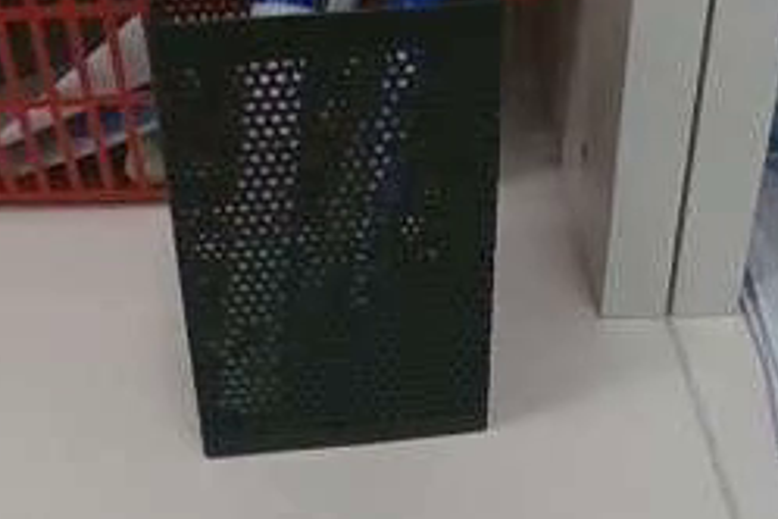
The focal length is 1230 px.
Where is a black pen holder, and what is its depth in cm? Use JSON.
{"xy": [332, 145], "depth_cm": 25.6}
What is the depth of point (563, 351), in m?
0.334
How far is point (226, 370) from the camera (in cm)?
29.0
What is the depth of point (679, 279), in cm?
33.6
